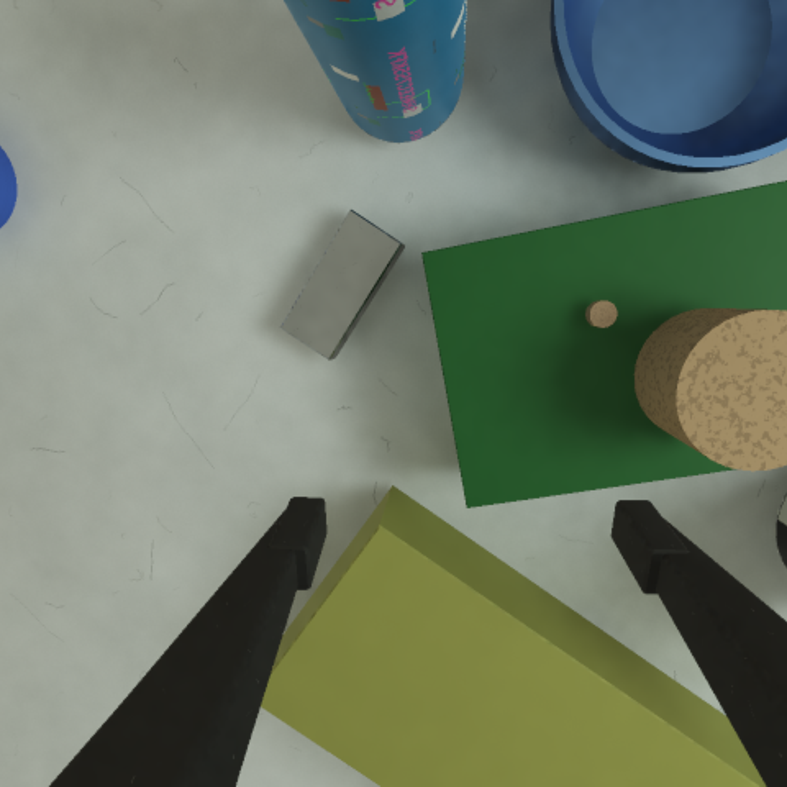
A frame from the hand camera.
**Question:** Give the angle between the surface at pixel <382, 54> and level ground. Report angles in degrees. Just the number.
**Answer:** 90

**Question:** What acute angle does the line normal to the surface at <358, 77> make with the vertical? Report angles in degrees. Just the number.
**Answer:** 90

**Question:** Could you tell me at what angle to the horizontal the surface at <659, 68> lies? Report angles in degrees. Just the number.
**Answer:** 0

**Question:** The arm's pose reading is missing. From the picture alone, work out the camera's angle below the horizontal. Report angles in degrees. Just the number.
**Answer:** 78

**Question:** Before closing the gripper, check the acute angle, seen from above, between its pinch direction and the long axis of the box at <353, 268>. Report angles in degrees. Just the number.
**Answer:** 57

